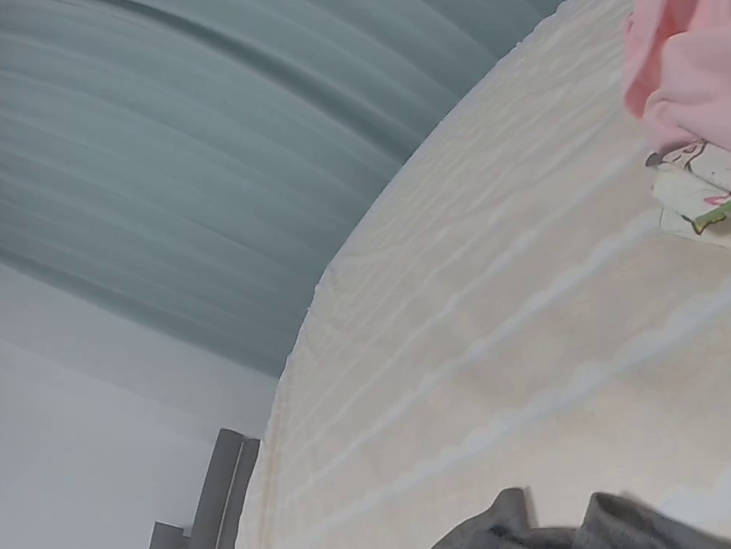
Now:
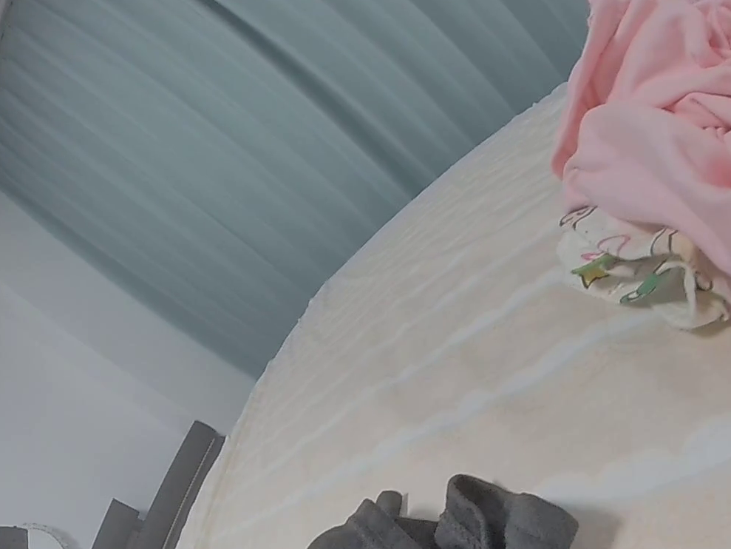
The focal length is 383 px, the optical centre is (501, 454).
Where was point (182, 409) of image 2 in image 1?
[206, 420]
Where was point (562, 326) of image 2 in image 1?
[683, 280]
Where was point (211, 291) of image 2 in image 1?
[211, 299]
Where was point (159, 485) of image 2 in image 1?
[198, 499]
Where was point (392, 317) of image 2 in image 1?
[433, 289]
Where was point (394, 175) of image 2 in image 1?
[379, 143]
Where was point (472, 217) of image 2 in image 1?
[498, 169]
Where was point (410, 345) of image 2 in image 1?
[472, 317]
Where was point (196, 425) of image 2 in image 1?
[223, 432]
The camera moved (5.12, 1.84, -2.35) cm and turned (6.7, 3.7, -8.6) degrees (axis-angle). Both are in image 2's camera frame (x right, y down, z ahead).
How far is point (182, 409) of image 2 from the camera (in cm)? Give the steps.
In image 1: (206, 420)
Lens distortion: too large to triangulate
Estimated depth: about 187.5 cm
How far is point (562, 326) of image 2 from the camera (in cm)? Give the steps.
In image 1: (683, 280)
Lens distortion: too large to triangulate
Estimated depth: about 19.3 cm
